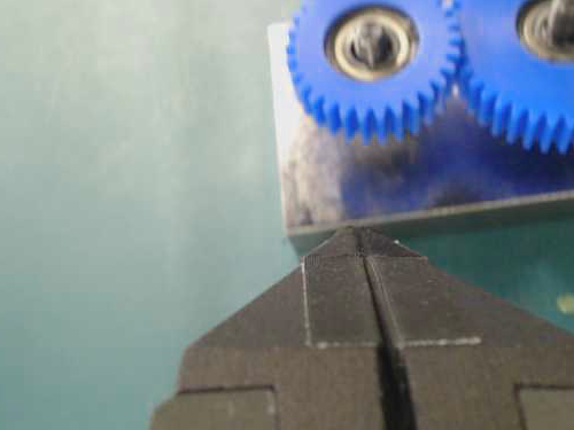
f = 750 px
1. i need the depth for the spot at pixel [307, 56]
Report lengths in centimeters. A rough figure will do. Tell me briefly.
Seen from the camera, the spot at pixel [307, 56] lies at a depth of 27 cm.
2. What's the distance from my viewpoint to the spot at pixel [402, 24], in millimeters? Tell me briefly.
In camera coordinates, the spot at pixel [402, 24] has a depth of 270 mm.
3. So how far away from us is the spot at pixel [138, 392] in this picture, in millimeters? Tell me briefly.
The distance between the lens and the spot at pixel [138, 392] is 312 mm.
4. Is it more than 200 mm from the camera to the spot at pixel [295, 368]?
no
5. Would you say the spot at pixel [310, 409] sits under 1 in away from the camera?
no
